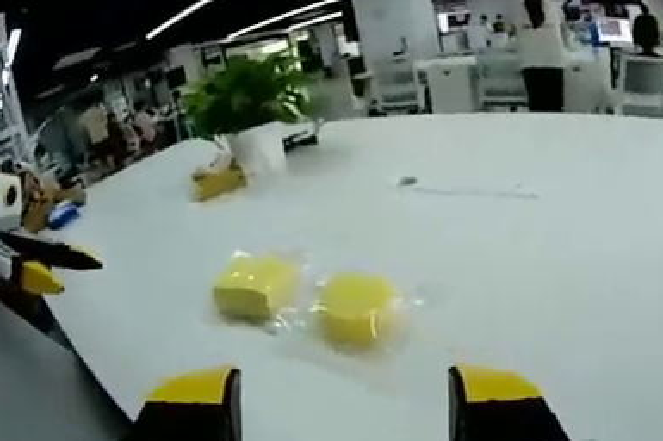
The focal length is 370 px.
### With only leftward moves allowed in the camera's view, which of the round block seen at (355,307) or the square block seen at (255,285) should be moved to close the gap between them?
The round block

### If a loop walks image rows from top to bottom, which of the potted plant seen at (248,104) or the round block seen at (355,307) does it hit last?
The round block

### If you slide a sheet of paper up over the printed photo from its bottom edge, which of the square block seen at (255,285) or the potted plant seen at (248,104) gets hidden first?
The square block

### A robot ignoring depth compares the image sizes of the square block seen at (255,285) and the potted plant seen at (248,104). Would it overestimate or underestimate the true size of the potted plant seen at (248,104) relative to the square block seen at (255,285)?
Underestimate

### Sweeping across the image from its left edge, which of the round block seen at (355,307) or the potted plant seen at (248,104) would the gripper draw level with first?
The potted plant

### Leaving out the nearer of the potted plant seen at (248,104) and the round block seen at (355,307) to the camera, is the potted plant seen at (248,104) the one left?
Yes

